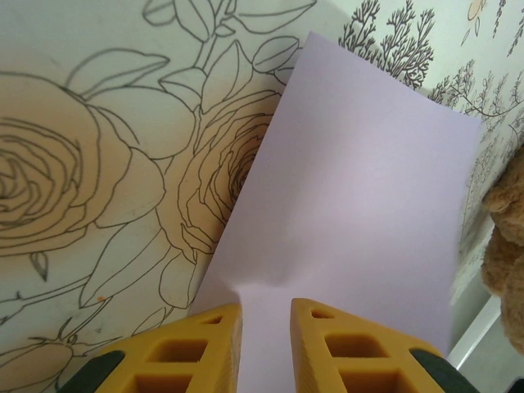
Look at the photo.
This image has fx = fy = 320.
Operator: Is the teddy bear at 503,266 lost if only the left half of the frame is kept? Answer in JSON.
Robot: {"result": "yes"}
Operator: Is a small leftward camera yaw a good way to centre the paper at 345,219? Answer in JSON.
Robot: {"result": "no"}
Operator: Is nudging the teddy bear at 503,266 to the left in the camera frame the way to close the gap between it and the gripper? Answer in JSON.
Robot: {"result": "yes"}
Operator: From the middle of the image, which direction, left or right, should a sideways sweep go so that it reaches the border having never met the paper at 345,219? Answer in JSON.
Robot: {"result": "left"}
